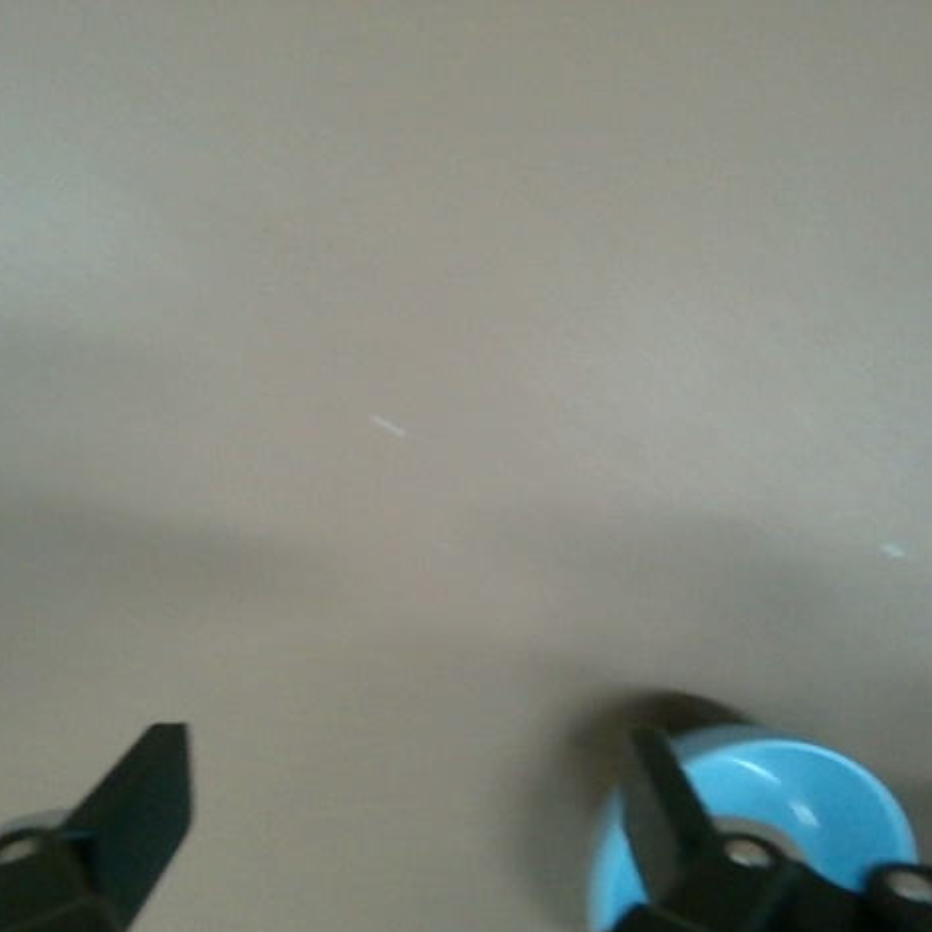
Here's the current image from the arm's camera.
Along the gripper's forward direction, how far do the fingertips have left to the blue bowl seen at x=806, y=806? No need to be exact.
~15 cm
need to line up on the blue bowl seen at x=806, y=806, how much each way
No need to be exact.
right by 16 cm / down by 9 cm
